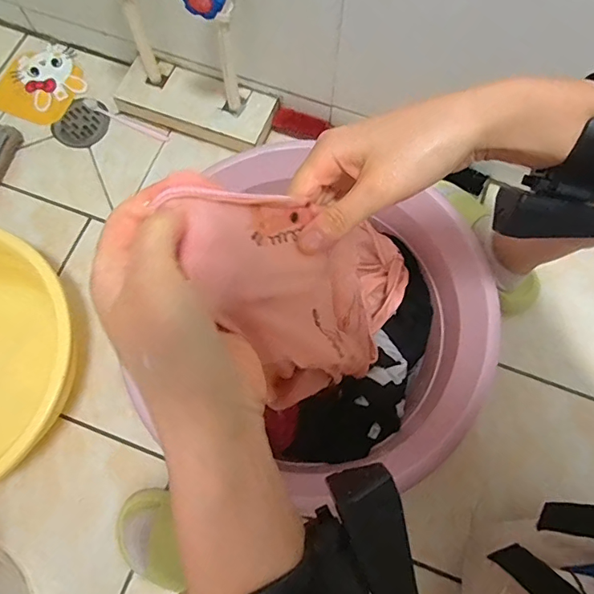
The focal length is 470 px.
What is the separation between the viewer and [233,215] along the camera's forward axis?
0.233 meters

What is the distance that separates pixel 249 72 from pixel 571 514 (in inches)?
30.18

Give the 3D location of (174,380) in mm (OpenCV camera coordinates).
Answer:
(-45, 31, 173)

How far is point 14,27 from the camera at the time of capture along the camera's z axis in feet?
3.064

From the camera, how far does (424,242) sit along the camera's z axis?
26.55 inches

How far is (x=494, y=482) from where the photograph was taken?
68.6 cm

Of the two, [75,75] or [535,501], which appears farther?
[75,75]

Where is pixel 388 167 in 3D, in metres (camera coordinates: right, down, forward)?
(0.050, -0.070, 0.255)

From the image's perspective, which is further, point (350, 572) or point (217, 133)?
point (217, 133)

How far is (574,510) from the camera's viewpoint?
0.459m

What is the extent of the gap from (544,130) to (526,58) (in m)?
0.433

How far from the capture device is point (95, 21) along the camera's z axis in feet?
2.739

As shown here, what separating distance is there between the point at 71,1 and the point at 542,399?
1.009 meters

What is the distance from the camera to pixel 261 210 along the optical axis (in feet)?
0.830

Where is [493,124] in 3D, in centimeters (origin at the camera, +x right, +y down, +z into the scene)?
(10.4, -9.1, 24.9)

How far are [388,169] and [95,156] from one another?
74.7cm

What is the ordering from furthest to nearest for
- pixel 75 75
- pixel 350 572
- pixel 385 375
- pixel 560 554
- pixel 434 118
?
pixel 75 75, pixel 385 375, pixel 560 554, pixel 434 118, pixel 350 572

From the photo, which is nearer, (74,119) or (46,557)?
(46,557)

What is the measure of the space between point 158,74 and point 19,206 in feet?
1.110

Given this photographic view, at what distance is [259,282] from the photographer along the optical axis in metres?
0.230

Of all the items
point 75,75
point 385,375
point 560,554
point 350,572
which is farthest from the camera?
point 75,75

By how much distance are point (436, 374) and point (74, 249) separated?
0.611 meters

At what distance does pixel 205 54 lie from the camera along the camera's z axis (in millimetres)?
810
